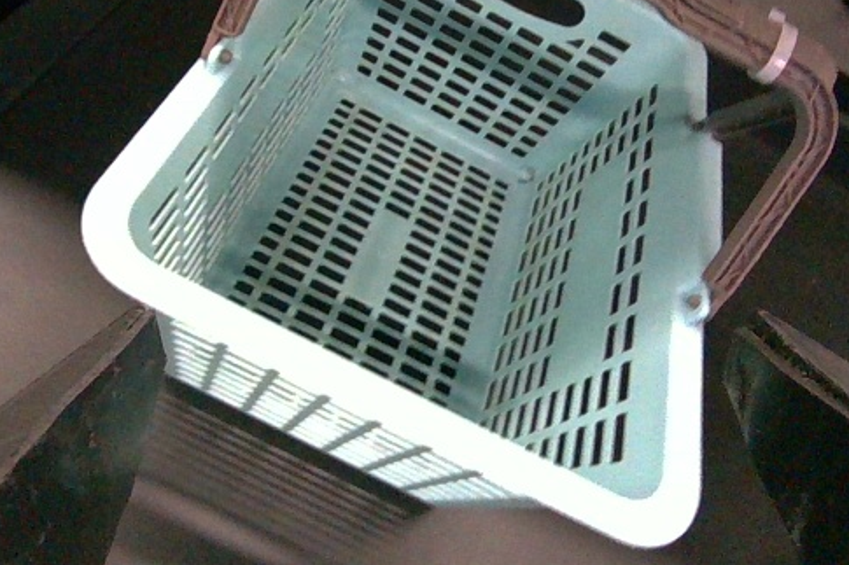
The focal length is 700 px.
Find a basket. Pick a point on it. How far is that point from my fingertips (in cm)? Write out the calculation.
Where the fingertips would meet: pixel (438, 328), depth: about 10.2 cm
Basket: pixel (133, 230), depth: about 29.1 cm
Forward = object depth - fingertip depth = 29.1 - 10.2 = 18.9 cm
Right of the fingertips: about -11.1 cm
Down from the fingertips: about -0.1 cm
Total distance = sqrt(forward^2 + right^2 + down^2) = sqrt(18.9^2 + (-11.1)^2 + (-0.1)^2) = 21.9 cm
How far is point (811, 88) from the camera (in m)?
0.315
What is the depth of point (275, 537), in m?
0.397
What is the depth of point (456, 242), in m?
0.572
